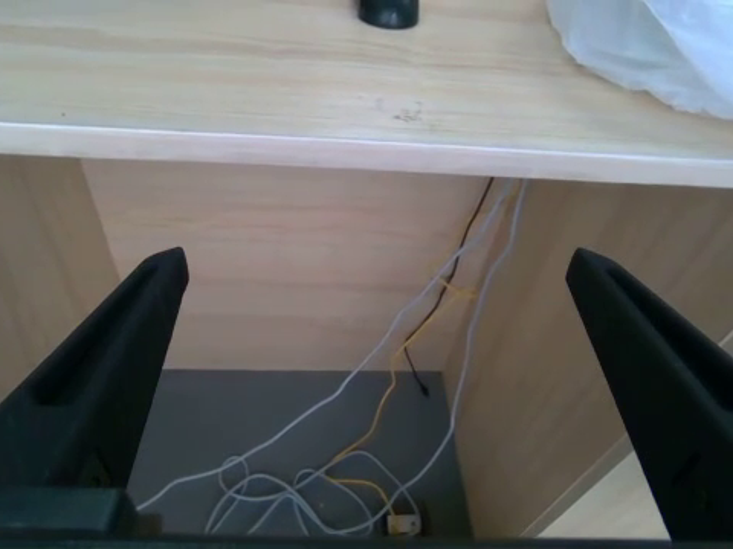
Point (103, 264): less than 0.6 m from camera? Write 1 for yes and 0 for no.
0
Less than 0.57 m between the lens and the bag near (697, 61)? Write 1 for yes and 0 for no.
1
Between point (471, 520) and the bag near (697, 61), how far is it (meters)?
1.015 m
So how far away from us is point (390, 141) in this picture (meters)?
0.276 m
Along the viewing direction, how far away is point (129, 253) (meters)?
0.955 m
